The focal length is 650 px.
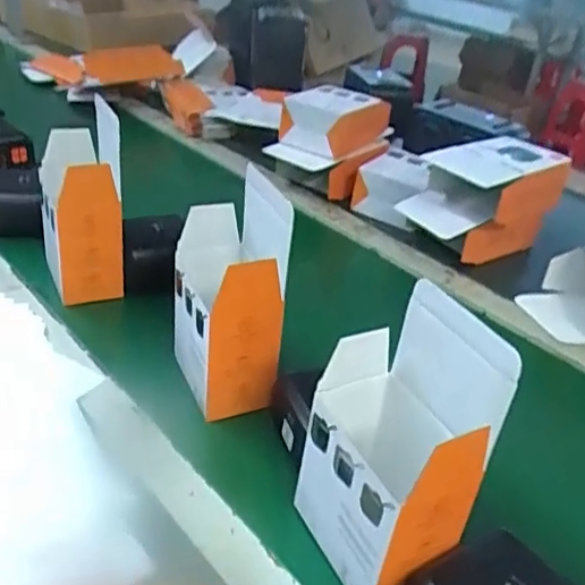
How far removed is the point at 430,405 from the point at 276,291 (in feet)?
0.502

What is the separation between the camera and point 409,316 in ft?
1.376

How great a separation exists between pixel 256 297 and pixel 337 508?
16.5 cm

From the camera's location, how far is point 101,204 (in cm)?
59.3

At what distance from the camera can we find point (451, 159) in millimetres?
777

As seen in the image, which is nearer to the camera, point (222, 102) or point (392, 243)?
point (392, 243)

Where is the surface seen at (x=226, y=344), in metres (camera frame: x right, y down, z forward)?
(-0.052, 0.041, 0.514)

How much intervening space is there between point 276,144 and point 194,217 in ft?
1.426

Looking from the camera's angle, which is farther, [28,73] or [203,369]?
[28,73]

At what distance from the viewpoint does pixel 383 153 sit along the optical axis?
3.081ft

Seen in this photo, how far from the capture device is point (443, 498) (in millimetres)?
374

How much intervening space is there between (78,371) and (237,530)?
8.61 inches

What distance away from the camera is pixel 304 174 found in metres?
0.957

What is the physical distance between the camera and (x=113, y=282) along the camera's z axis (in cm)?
69.5

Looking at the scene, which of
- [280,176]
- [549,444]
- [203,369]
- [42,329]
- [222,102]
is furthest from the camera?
[222,102]

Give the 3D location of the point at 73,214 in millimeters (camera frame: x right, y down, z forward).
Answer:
(-207, -73, 614)

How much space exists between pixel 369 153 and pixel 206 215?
43.6 cm

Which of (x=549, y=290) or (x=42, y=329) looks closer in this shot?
(x=42, y=329)

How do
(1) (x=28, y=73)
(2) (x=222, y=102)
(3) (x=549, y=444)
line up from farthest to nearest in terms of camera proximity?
(1) (x=28, y=73) > (2) (x=222, y=102) > (3) (x=549, y=444)

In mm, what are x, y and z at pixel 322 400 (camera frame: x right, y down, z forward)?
(20, 71, 427)

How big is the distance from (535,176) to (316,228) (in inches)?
11.70

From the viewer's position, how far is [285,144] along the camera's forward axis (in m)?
0.958

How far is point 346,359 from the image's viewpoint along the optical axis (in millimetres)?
419
